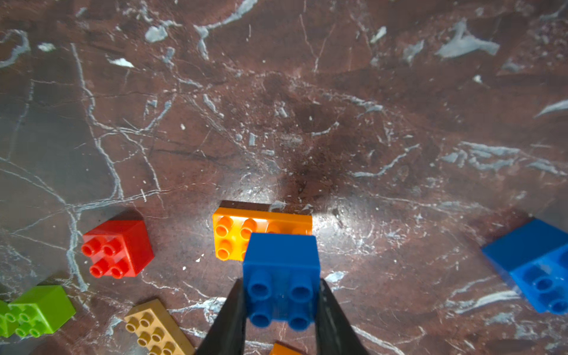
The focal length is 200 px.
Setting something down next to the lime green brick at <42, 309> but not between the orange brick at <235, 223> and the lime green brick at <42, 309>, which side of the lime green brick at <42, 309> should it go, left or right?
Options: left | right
left
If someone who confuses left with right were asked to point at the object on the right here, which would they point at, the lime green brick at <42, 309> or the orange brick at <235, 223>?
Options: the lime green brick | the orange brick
the lime green brick
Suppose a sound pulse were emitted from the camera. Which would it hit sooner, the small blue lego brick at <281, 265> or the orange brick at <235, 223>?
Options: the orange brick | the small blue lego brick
the small blue lego brick
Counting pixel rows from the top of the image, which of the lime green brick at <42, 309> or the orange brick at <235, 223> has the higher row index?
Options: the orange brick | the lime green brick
the lime green brick
